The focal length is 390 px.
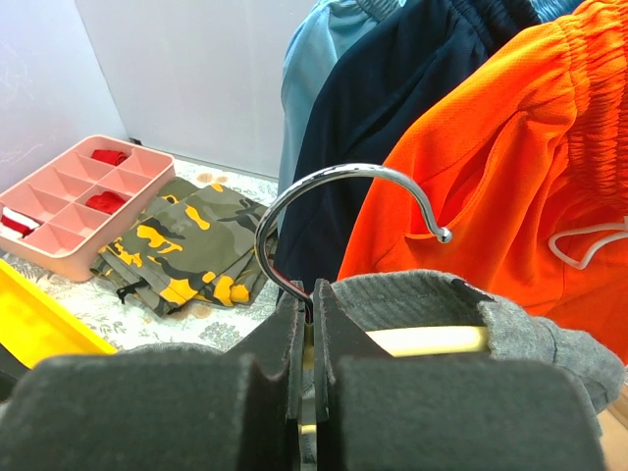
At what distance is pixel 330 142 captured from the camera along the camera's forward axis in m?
0.39

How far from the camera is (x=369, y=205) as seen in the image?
31.7cm

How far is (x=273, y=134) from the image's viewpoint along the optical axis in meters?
0.84

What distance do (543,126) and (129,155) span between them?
0.81m

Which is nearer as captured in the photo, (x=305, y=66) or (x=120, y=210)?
(x=305, y=66)

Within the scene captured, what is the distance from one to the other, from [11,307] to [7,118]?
34.9cm

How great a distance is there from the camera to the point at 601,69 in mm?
233

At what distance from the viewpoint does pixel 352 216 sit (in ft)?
1.48

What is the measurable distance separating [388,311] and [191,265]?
0.55 m

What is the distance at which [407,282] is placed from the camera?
6.79 inches

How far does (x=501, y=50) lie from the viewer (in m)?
0.25

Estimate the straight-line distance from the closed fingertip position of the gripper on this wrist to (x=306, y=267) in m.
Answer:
0.37

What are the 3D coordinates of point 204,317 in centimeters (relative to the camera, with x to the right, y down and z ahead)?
(-18.2, 12.8, 63.7)

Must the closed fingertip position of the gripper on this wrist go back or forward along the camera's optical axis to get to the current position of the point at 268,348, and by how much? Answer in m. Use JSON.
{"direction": "back", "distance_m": 0.067}

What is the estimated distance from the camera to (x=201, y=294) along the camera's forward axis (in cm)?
63.8

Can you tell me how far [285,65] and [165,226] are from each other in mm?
415

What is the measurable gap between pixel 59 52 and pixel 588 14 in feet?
2.94

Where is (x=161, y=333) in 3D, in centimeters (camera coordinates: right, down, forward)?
(-24.6, 15.0, 61.6)

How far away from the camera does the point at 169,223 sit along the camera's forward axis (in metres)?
0.72

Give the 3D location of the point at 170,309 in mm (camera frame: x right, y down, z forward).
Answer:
(-230, 111, 614)

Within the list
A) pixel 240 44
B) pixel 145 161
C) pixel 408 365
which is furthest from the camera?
pixel 145 161

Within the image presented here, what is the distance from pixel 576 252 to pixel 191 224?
1.978 ft

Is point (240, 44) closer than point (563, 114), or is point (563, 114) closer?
point (563, 114)

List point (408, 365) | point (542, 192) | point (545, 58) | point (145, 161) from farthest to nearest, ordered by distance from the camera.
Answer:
point (145, 161)
point (542, 192)
point (545, 58)
point (408, 365)

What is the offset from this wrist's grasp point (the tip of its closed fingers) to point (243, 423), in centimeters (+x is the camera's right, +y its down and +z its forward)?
(-0.5, -0.2, -11.4)

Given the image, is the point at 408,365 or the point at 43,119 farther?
the point at 43,119

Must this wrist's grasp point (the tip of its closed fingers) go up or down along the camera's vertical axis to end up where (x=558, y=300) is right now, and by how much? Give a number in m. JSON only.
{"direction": "down", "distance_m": 0.054}
